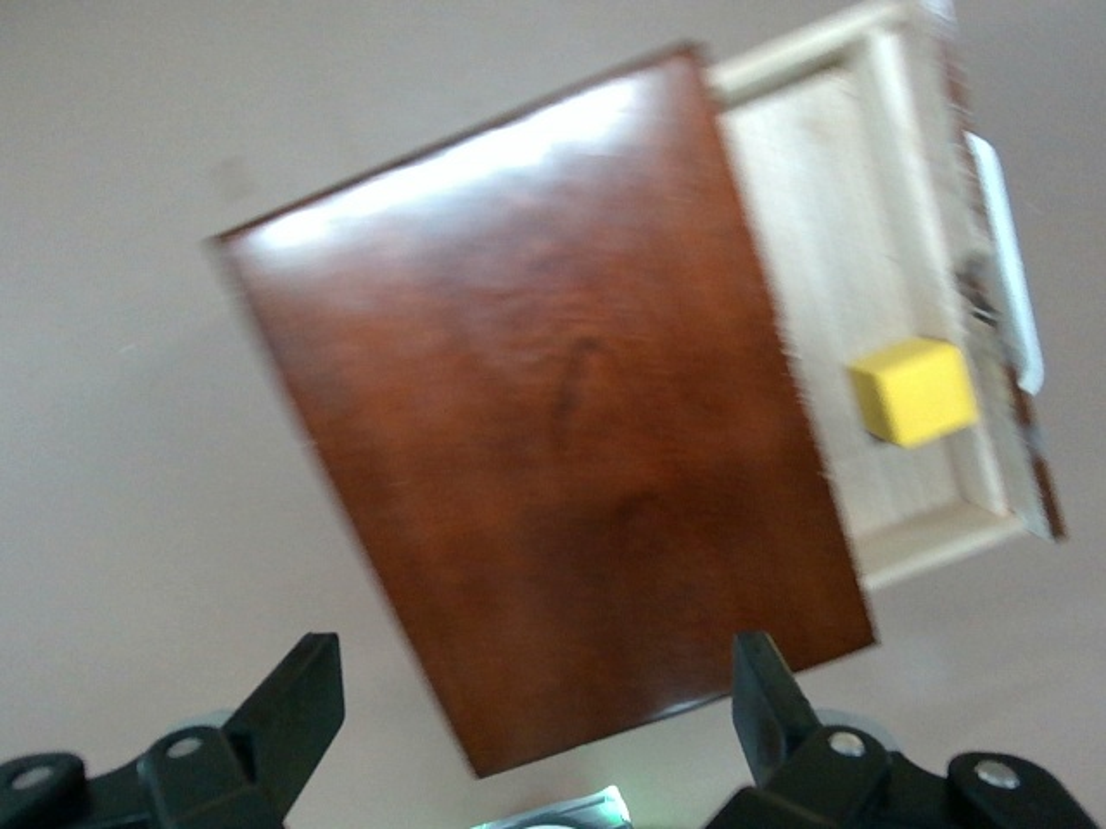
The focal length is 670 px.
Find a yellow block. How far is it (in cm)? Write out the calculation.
Pixel: (911, 387)
Opposite edges: (898, 344), (930, 439)
Size in the image = √((930 − 898)² + (439 − 344)²) = 100 px
True size ≈ 6.3 cm
Distance from the camera = focal length × true size ÷ size in the image = 670 × 6.3 ÷ 100 = 42.2 cm
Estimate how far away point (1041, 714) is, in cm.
63.7
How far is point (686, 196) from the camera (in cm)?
32.6
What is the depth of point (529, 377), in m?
0.35
